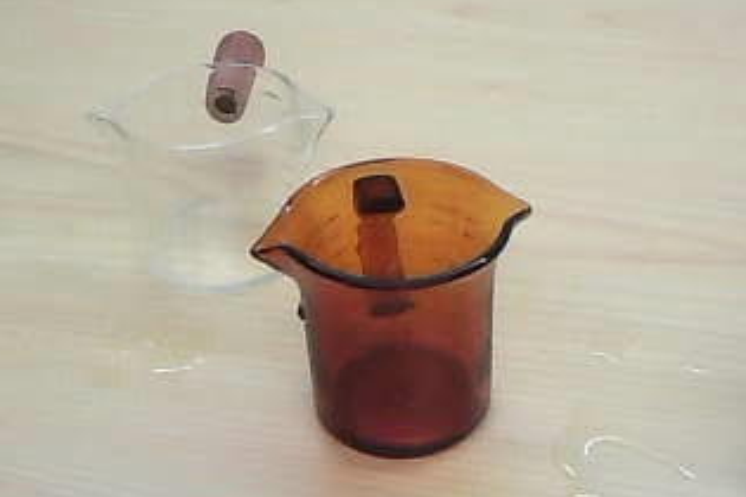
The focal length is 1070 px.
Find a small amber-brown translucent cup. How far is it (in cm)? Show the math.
Location: (389, 242)
Endpoints: (346, 440), (405, 160)
Size in the image = √((405 − 346)² + (440 − 160)²) = 286 px
Actual size ≈ 7.6 cm
Distance = focal length × actual size ÷ size in the image = 1070 × 7.6 ÷ 286 = 28.4 cm
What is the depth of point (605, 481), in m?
0.275
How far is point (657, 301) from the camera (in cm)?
33.5
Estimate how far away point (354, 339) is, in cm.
26.2
